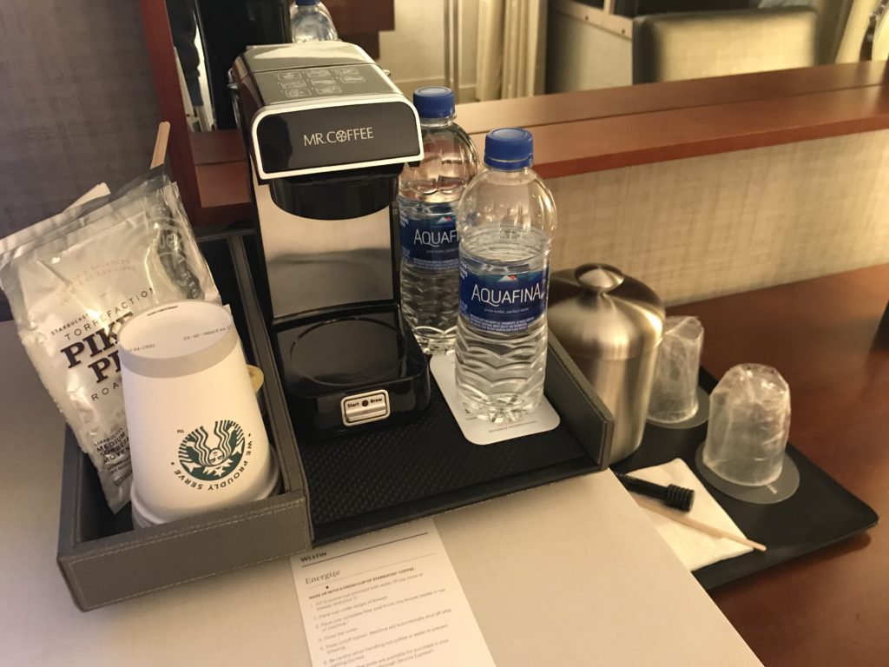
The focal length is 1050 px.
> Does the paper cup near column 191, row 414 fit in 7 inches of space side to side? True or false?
True.
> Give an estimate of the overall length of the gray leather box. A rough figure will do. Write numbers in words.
Thirteen inches.
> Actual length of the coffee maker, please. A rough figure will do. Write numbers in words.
Ten inches.
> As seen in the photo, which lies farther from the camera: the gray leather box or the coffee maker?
The coffee maker.
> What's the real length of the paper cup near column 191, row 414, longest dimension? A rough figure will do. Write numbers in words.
Five inches.
